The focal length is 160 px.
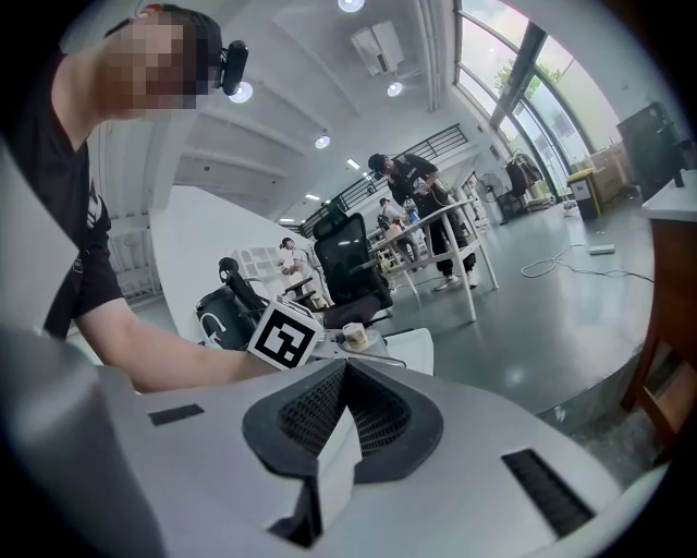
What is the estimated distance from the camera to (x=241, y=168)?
4879 mm

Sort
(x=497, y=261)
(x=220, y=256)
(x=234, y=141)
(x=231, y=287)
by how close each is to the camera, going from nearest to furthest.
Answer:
(x=231, y=287), (x=497, y=261), (x=220, y=256), (x=234, y=141)

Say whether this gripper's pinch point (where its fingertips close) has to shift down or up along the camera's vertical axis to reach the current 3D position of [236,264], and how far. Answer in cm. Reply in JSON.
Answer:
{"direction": "up", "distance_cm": 14.9}

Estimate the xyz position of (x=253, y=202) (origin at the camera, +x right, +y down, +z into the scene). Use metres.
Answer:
(-4.474, -3.572, 6.827)

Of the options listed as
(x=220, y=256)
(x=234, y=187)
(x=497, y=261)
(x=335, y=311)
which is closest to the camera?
(x=335, y=311)

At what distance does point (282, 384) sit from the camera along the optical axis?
75 millimetres

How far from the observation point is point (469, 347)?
0.731m

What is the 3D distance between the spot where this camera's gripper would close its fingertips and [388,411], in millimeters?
49

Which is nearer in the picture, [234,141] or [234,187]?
[234,141]

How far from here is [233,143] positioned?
12.492 feet

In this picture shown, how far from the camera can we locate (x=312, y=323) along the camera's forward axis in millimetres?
176

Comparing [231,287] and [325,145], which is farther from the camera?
[325,145]

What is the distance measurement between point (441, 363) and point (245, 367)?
915mm

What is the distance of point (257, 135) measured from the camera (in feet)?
13.322

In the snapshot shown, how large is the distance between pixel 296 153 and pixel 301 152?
0.191 m

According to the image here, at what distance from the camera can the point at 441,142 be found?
417.9cm

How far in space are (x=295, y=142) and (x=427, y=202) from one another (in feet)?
20.923

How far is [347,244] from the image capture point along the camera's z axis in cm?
120.5

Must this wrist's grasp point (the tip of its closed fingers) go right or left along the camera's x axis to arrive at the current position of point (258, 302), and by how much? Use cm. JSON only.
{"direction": "left", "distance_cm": 62.3}

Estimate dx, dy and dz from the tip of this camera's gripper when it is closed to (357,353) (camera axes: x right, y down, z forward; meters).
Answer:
(0.021, 0.051, 0.105)

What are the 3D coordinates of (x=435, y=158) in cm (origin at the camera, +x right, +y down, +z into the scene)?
(291.9, -393.7, 437.9)

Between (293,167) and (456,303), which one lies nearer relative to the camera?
(456,303)

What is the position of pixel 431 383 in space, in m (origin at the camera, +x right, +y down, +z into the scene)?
(0.046, 0.057, 0.074)

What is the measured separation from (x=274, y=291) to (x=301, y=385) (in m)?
3.314

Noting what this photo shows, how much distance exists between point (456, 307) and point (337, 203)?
21.384ft

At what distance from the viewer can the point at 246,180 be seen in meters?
5.547

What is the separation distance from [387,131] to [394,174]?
5734 mm
